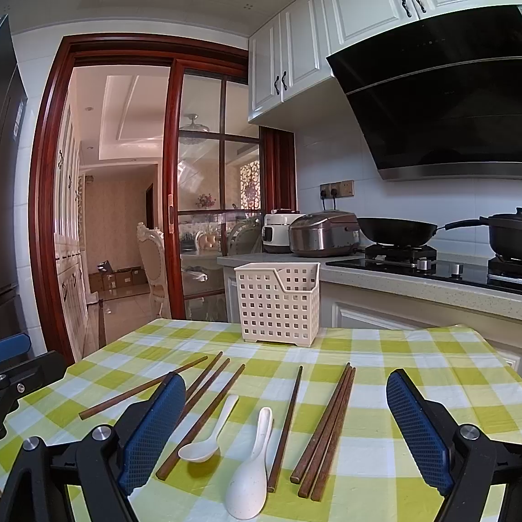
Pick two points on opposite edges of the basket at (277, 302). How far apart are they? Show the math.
Real span ≈ 16.3 cm
Edge pixels: (276, 341), (277, 262)
Span in pixels = √((277 − 276)² + (341 − 262)²) = 79 px
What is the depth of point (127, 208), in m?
5.104
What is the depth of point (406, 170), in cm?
105.6
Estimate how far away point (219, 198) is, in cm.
164.1
